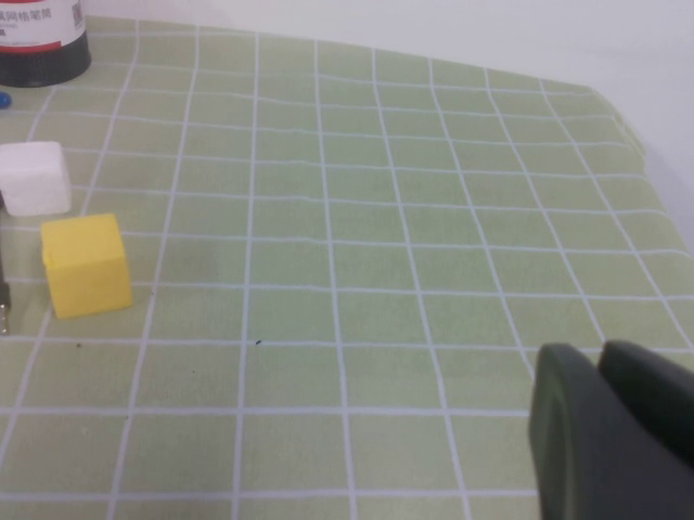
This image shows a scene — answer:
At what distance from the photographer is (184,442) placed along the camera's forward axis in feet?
0.935

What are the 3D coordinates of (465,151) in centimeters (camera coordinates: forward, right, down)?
(49.8, 9.7, -8.9)

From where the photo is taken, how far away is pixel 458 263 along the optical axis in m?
0.398

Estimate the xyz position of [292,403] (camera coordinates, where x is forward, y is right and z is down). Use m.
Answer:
(0.307, -0.021, 0.064)

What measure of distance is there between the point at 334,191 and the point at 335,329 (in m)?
0.125

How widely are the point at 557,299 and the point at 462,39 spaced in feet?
0.962

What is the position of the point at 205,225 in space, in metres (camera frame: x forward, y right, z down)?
(0.394, -0.080, -0.025)

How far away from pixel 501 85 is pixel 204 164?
294mm

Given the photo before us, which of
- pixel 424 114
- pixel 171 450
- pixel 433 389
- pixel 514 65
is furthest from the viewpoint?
pixel 514 65

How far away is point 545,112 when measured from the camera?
560mm

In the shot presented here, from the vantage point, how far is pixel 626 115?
631 millimetres

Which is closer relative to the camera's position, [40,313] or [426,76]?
[40,313]

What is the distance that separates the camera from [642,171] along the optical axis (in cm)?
51.1

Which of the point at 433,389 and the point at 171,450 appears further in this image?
the point at 433,389

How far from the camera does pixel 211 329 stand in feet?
1.095

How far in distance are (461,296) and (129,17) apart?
398 mm

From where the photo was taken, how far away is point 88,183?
0.409m

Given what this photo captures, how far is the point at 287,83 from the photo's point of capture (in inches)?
21.14

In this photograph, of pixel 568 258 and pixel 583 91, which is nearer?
pixel 568 258

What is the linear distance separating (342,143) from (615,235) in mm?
201

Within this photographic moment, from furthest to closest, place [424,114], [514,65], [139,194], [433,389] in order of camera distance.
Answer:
1. [514,65]
2. [424,114]
3. [139,194]
4. [433,389]

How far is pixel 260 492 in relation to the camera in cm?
27.3

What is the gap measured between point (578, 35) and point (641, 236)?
0.739 feet
